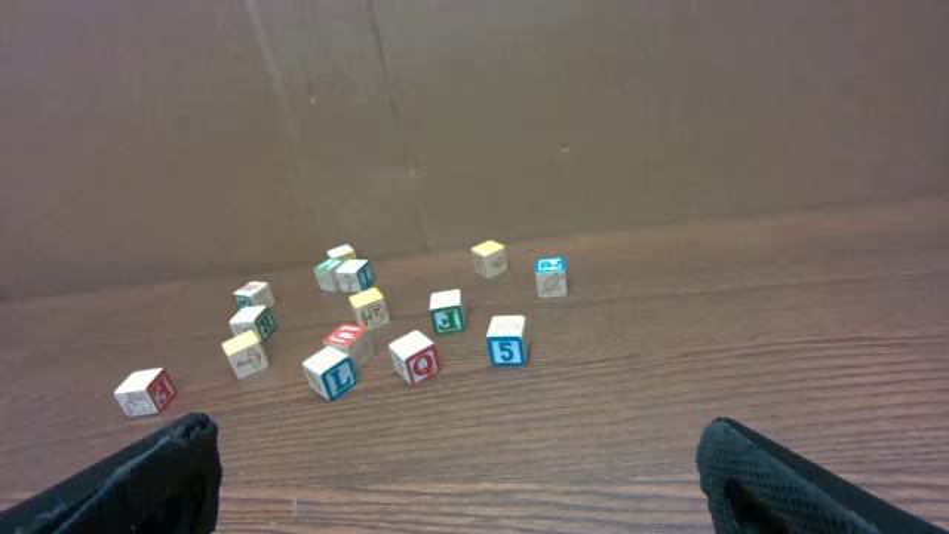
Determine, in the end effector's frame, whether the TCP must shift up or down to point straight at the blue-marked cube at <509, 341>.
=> down
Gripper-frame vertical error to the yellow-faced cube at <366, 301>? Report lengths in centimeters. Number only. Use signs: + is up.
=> -16.5
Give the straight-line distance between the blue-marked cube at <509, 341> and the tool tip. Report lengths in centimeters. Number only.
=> 30.2
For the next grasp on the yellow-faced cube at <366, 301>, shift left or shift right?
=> left
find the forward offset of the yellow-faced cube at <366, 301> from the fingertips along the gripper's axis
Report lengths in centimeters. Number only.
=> 35.6
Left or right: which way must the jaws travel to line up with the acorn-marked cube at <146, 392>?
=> left
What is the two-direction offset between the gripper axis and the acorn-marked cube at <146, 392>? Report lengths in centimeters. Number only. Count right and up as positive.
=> -28.8, -20.5
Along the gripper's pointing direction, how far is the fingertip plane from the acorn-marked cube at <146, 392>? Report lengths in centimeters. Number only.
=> 26.2
